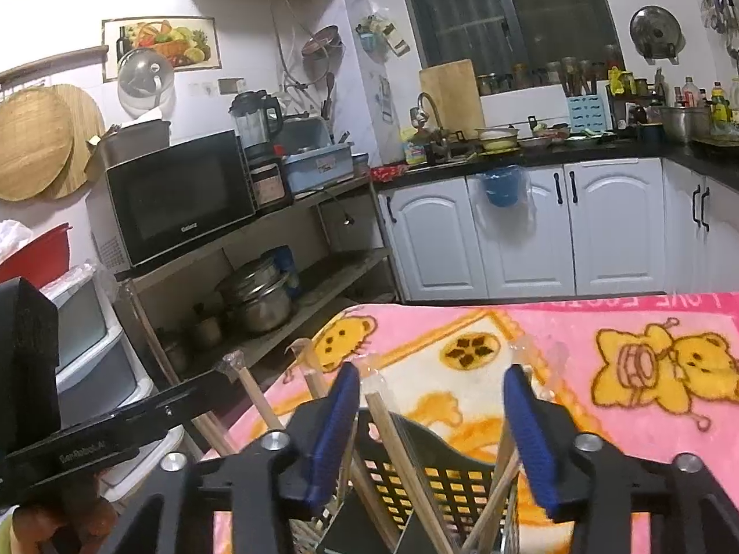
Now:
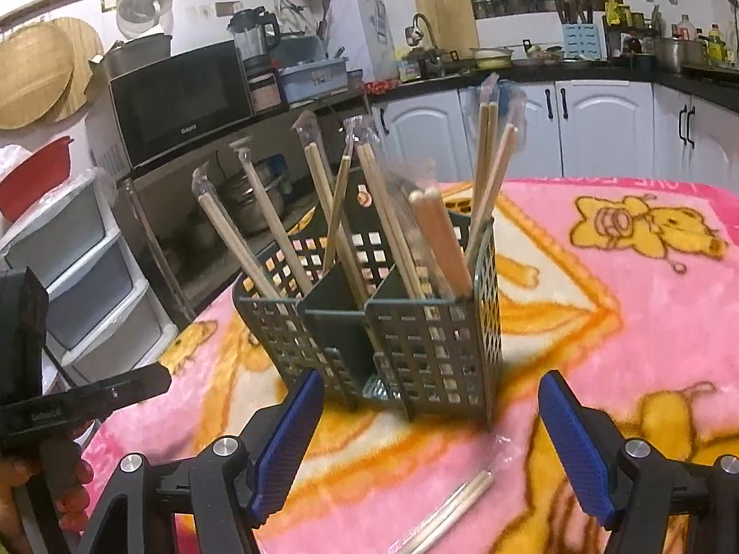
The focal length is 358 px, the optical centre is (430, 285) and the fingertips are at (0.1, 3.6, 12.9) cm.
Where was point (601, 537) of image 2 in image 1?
out of view
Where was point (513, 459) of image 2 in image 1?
out of view
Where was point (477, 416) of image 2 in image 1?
out of view
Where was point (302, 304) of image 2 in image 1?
[321, 545]
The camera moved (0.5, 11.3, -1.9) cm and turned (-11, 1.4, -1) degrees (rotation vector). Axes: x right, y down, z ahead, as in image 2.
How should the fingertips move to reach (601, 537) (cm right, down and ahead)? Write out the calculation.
Same point in image 1: out of view, so can't triangulate
Estimated depth ≈ 14.6 cm
Right of the camera ≈ 9.6 cm
Down from the camera ≈ 14.2 cm
Offset = (right, down, depth) - fingertips = (9.6, 14.2, 14.6) - (0.1, 3.6, 12.9) = (9.5, 10.6, 1.7) cm
If I closed now, would that point be between the fingertips? no
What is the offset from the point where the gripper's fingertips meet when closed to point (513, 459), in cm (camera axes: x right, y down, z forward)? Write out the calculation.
Same point in image 1: out of view, so can't triangulate
Estimated depth ≈ 20.6 cm
Right of the camera ≈ 5.3 cm
Down from the camera ≈ 11.2 cm
Offset = (right, down, depth) - fingertips = (5.3, 11.2, 20.6) - (0.1, 3.6, 12.9) = (5.2, 7.6, 7.7) cm
If I closed now, would that point be between the fingertips? no
